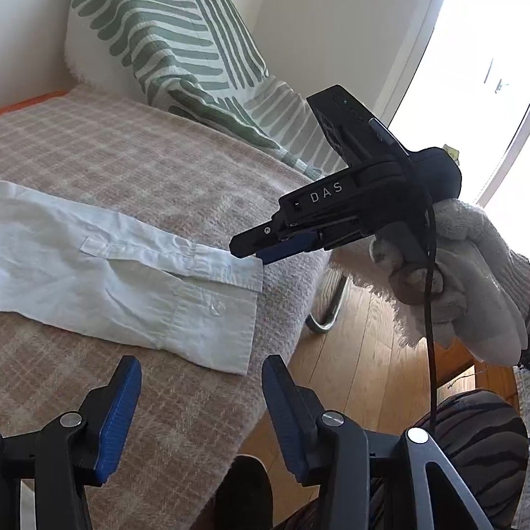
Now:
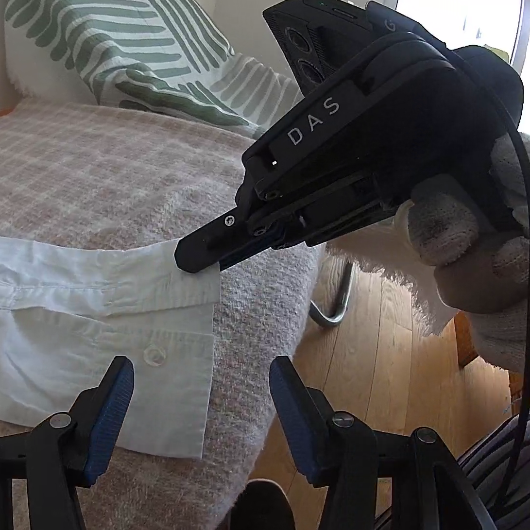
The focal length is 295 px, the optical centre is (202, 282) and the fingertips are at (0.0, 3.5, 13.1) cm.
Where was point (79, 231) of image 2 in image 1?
[155, 212]
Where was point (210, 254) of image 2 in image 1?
[253, 248]
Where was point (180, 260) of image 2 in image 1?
[233, 250]
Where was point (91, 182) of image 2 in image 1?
[158, 176]
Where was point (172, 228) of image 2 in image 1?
[224, 223]
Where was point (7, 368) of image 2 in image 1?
[108, 300]
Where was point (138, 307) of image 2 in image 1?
[209, 276]
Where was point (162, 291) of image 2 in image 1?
[224, 265]
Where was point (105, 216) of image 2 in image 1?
[173, 204]
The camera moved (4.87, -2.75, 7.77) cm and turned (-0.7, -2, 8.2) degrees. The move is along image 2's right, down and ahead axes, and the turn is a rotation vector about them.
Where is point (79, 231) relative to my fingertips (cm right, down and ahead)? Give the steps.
In image 1: (155, 212)
Lens distortion: too large to triangulate
Depth by eye: about 21.9 cm
Right of the camera: about -9.8 cm
Down from the camera: about -4.0 cm
Offset = (right, down, depth) - fingertips = (-9.8, -4.0, 21.9) - (0.0, 3.5, 13.1) = (-9.8, -7.5, 8.8) cm
Between the fingers? no
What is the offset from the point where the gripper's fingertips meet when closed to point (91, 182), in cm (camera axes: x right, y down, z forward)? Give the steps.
In image 1: (158, 176)
Lens distortion: too large to triangulate
Depth by eye: about 26.3 cm
Right of the camera: about -10.9 cm
Down from the camera: about -9.7 cm
Offset = (right, down, depth) - fingertips = (-10.9, -9.7, 26.3) - (0.0, 3.5, 13.1) = (-10.9, -13.2, 13.2) cm
Between the fingers? no
